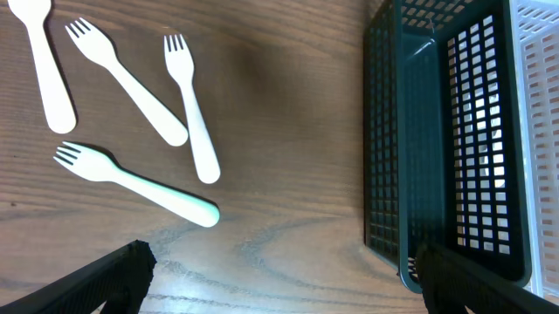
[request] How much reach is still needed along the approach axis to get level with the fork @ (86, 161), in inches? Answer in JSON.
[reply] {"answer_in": 6}
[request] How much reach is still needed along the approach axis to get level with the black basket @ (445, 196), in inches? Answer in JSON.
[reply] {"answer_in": 8}
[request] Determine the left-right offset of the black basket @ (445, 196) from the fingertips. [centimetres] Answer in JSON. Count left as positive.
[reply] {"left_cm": -19}
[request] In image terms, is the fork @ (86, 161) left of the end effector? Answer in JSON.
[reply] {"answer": true}
